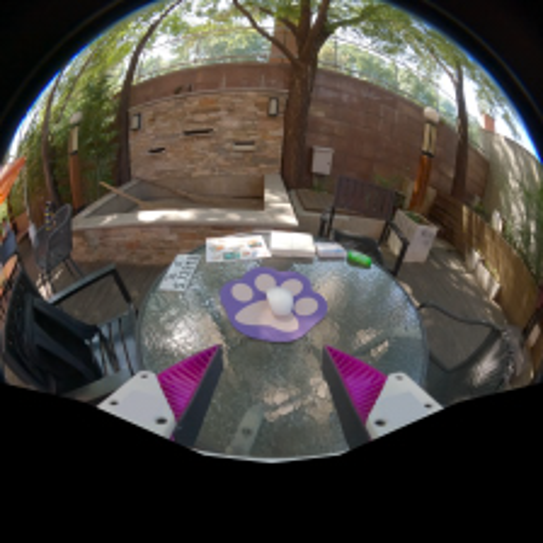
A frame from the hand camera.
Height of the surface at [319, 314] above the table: 0.000 m
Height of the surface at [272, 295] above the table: 0.043 m
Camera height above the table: 0.391 m
